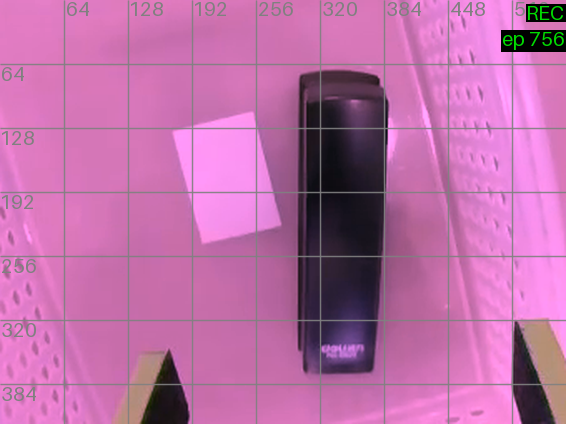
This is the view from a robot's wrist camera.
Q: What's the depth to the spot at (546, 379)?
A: 0.111m
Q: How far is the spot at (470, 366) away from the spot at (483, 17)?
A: 0.167m
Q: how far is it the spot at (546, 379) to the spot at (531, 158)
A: 0.086m
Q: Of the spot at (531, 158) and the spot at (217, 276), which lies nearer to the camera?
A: the spot at (531, 158)
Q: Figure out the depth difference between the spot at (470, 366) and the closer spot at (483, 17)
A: 0.099m
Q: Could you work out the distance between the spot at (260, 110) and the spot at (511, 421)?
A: 0.175m
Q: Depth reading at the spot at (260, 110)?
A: 0.248m
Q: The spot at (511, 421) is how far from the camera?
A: 0.245m
